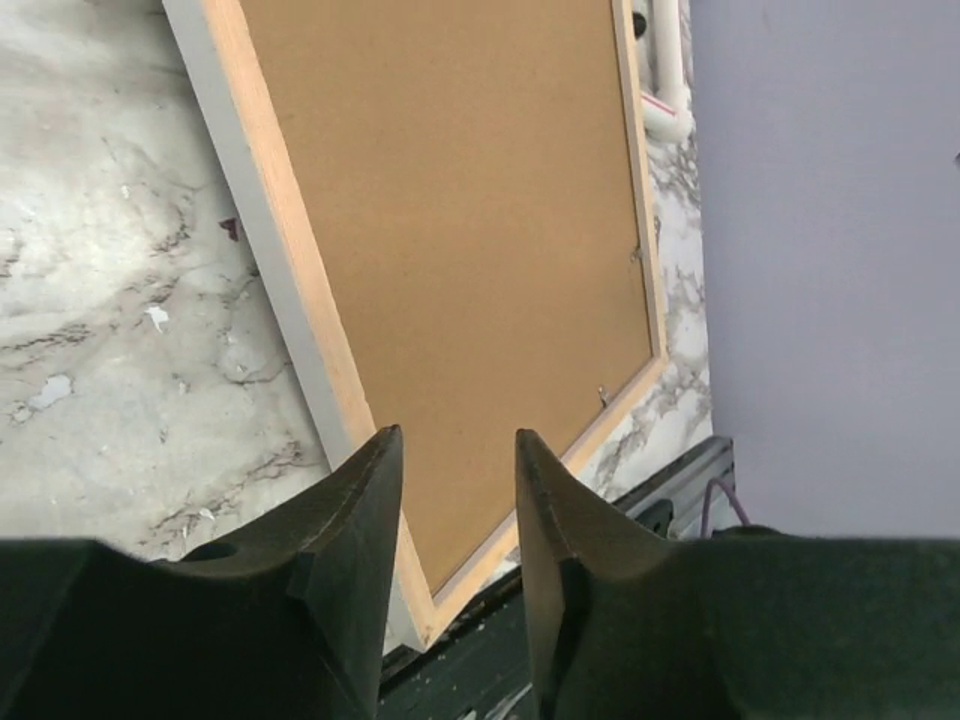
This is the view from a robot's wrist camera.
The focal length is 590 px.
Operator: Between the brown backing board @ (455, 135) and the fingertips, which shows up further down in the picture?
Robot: the fingertips
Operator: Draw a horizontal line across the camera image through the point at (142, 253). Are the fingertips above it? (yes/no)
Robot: no
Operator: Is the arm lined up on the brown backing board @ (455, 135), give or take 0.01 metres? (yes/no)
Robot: no
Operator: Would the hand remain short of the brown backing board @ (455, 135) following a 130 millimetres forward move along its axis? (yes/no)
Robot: yes
